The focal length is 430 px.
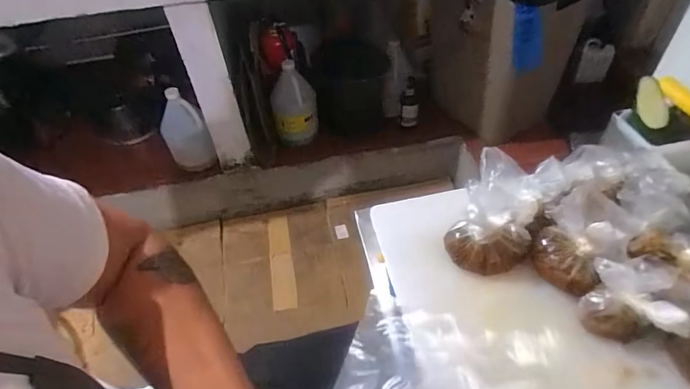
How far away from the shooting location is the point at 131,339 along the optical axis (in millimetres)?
358

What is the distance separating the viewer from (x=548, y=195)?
0.488 m

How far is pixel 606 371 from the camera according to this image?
393mm

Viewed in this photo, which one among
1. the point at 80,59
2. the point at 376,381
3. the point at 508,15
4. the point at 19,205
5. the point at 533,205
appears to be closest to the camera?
the point at 19,205

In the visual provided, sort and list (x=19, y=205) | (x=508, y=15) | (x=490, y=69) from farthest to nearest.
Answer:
(x=490, y=69), (x=508, y=15), (x=19, y=205)

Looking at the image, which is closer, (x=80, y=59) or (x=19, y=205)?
(x=19, y=205)

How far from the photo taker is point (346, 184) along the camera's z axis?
1565 millimetres

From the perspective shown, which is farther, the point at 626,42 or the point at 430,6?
the point at 626,42

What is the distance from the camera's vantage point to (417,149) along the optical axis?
5.025 ft

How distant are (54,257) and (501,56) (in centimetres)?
135.0

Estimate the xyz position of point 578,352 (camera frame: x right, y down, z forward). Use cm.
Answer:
(20.8, 14.1, 38.5)

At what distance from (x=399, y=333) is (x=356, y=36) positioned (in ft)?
3.747

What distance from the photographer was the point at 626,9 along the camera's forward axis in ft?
4.410

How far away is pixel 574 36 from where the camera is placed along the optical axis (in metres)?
1.402

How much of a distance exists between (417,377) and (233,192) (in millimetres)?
1259

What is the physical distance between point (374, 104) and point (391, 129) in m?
0.139

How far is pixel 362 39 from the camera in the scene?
139.8 centimetres

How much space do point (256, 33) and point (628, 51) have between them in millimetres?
1275

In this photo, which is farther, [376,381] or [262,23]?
[262,23]

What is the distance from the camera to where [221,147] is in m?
1.528

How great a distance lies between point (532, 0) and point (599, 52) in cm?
45.4

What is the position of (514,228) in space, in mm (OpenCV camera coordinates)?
(179, 36, 456)

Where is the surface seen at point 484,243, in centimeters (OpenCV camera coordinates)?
(15.1, 5.3, 46.8)
